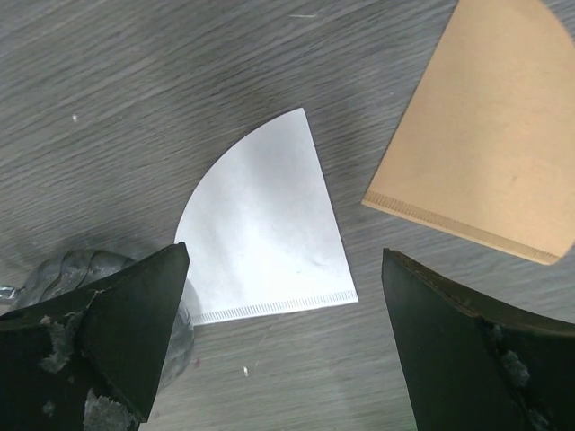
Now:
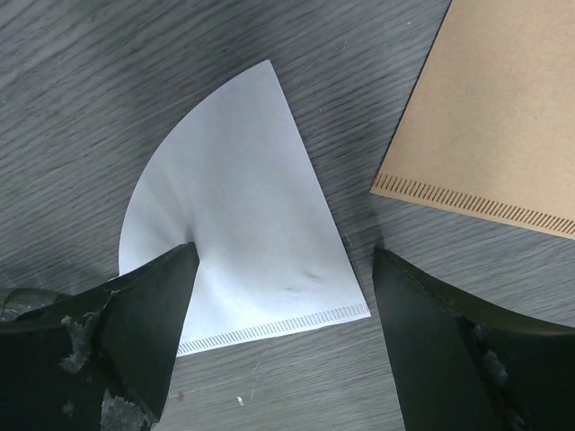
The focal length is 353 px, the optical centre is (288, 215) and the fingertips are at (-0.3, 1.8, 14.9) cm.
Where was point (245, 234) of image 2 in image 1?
[270, 227]
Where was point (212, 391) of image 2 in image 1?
[224, 359]
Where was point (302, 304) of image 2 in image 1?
[306, 286]
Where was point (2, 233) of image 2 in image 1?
[93, 209]
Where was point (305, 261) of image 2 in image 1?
[313, 252]
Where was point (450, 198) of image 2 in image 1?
[418, 213]
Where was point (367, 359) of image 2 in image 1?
[351, 342]
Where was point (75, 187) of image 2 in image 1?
[153, 180]
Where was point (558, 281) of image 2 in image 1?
[501, 286]
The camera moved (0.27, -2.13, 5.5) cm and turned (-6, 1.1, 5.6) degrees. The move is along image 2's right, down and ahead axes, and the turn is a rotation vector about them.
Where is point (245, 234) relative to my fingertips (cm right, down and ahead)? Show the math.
Match in image 1: (270, 227)
Lens distortion: small
Without the rotation = (270, 227) rotated by (6, -1.1, -5.6) degrees = (263, 192)
Parallax in y = 192 - 234 = -42 px
Pixels from centre = 192 - 215 = -23 px
Depth = (focal length * move down - pixels from centre * move ahead) / parallax = (353 * (-2.13) - (-23) * 5.5) / (-42) = (-751.89 - (-126.5)) / (-42) = -625.39 / (-42) = 14.9 cm
Right of the camera = (x - centre x) * depth / focal length = (245 - 288) * 14.9 / 353 = -1.8 cm
Down from the camera = (y - centre y) * depth / focal length = (234 - 215) * 14.9 / 353 = 0.8 cm
Offset = (right, down, depth) - fingertips = (-1.8, 0.8, 14.9) - (-0.3, 1.8, 14.9) = (-1.5, -1.0, 0.0) cm
Is that point where the fingertips would close? maybe
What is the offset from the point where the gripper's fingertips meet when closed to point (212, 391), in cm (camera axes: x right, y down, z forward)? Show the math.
Match in image 1: (224, 359)
Lens distortion: small
Without the rotation = (224, 359) rotated by (6, -1.1, -5.6) degrees = (232, 324)
Parallax in y = 324 - 391 = -67 px
Pixels from centre = 324 - 215 = 109 px
Depth = (focal length * move down - pixels from centre * move ahead) / parallax = (353 * (-2.13) - 109 * 5.5) / (-67) = (-751.89 - 599.5) / (-67) = -1351.39 / (-67) = 20.2 cm
Right of the camera = (x - centre x) * depth / focal length = (212 - 288) * 20.2 / 353 = -4.3 cm
Down from the camera = (y - centre y) * depth / focal length = (391 - 215) * 20.2 / 353 = 10.1 cm
Offset = (right, down, depth) - fingertips = (-4.3, 10.1, 20.2) - (-0.3, 1.8, 14.9) = (-4.0, 8.3, 5.3) cm
Is that point where the fingertips would close? no
